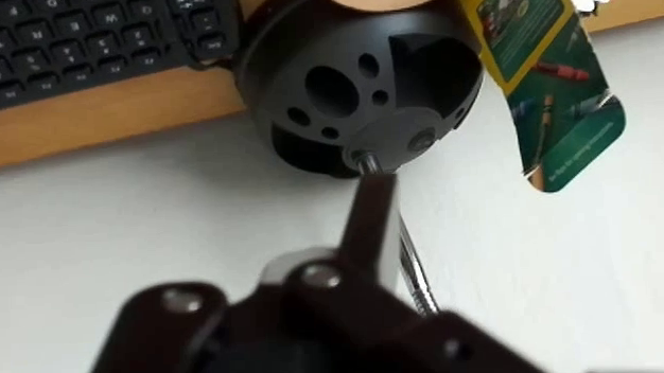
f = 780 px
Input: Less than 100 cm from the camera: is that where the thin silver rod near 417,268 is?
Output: yes
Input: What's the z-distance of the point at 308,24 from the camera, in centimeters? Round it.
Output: ~47 cm
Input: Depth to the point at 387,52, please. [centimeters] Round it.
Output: ~46 cm
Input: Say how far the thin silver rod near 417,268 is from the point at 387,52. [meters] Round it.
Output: ~0.13 m
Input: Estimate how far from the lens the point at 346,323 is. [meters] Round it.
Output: ~0.11 m
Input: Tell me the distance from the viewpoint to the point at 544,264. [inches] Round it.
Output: ~22 in
